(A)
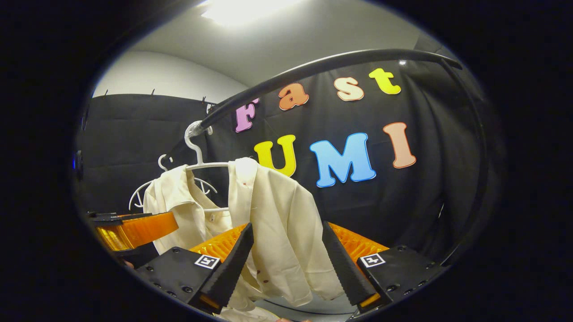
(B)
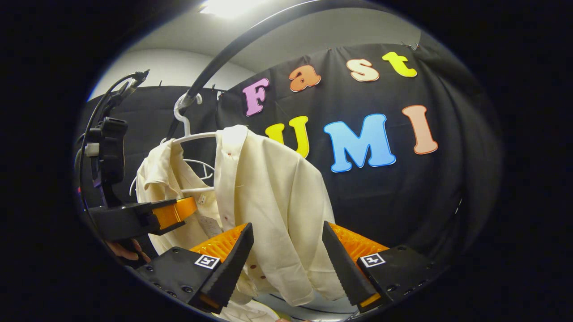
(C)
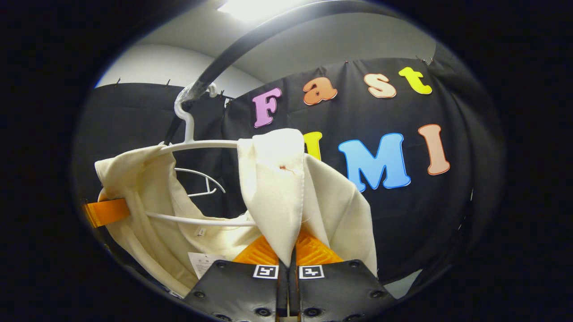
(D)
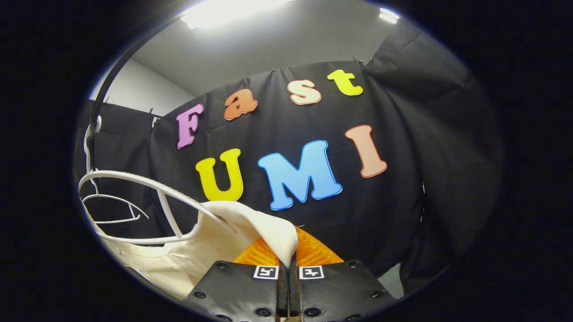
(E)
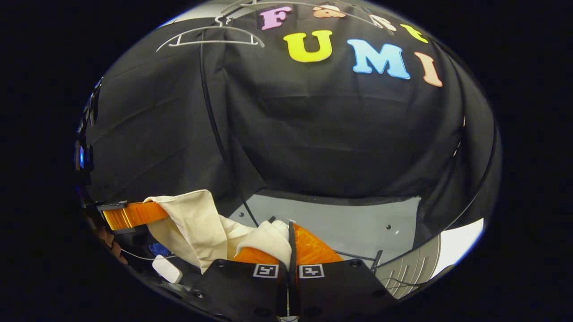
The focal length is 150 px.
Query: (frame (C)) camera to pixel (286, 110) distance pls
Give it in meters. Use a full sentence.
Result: Relative to the camera, pixel (286, 110) sits at a depth of 0.917 m.
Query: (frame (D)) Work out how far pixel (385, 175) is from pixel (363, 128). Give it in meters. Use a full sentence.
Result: The straight-line distance between pixel (385, 175) and pixel (363, 128) is 0.300 m.
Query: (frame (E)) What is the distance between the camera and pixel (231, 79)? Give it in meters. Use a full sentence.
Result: The depth of pixel (231, 79) is 0.815 m.
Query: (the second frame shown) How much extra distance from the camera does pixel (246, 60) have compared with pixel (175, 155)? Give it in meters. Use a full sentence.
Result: Pixel (246, 60) sits deeper in the scene than pixel (175, 155), by 1.805 m.
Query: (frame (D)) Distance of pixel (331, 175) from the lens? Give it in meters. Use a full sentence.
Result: In camera coordinates, pixel (331, 175) has a depth of 0.633 m.
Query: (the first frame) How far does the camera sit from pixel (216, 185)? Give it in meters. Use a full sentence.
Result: As far as I can tell, pixel (216, 185) is 1.077 m from the camera.
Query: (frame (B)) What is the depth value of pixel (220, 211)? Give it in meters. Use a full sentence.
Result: Relative to the camera, pixel (220, 211) sits at a depth of 0.171 m.
